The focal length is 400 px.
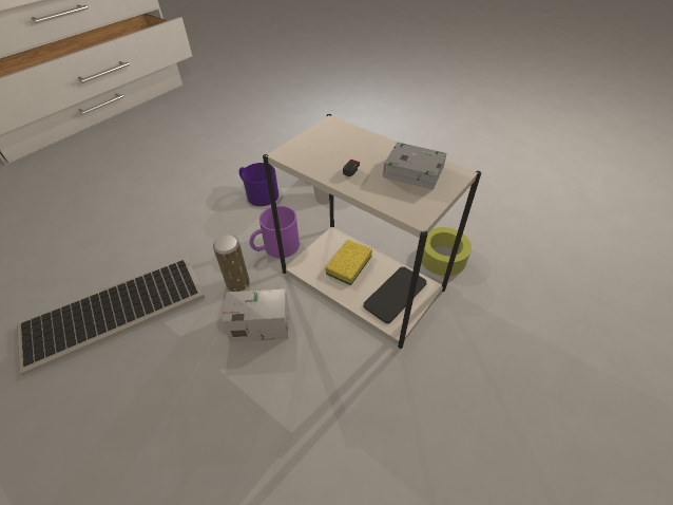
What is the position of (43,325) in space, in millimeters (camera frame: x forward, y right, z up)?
(820, -601, -151)

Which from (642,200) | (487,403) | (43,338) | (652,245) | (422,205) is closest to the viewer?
(422,205)

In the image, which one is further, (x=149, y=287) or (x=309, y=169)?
(x=149, y=287)

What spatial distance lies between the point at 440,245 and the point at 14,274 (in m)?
1.016

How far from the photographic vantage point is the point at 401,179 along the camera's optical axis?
642 millimetres

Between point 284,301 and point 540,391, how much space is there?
1.656ft

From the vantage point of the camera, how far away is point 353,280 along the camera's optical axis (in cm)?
88.9

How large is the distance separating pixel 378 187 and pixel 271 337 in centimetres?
37.8

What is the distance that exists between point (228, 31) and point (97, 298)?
1.675 metres

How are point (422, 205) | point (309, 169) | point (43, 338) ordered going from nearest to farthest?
point (422, 205) → point (309, 169) → point (43, 338)

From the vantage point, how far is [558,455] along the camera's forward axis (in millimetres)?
657

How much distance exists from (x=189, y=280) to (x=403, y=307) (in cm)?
47.8

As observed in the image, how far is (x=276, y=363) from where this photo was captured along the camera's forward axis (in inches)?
30.49

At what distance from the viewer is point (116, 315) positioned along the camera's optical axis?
83.5 centimetres

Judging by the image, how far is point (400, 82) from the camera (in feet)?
5.240

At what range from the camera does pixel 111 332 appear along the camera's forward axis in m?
0.811

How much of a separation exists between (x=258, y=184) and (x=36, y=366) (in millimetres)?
608

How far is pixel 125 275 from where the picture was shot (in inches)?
36.67

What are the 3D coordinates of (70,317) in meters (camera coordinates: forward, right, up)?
(0.836, -0.558, -0.136)

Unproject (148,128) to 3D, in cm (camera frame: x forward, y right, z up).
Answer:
(138.1, -65.1, 42.9)

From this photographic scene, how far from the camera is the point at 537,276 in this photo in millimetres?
915
